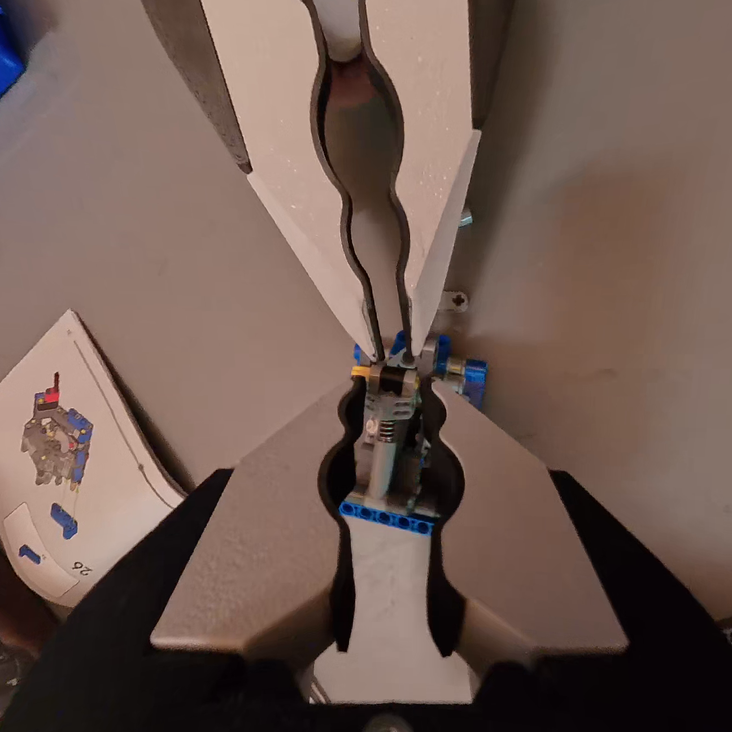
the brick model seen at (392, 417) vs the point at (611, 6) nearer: The brick model seen at (392, 417)
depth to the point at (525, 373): 19 centimeters
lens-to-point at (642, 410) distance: 18 centimeters
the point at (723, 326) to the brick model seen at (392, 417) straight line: 14 centimeters
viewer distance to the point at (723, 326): 17 centimeters
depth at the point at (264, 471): 9 centimeters
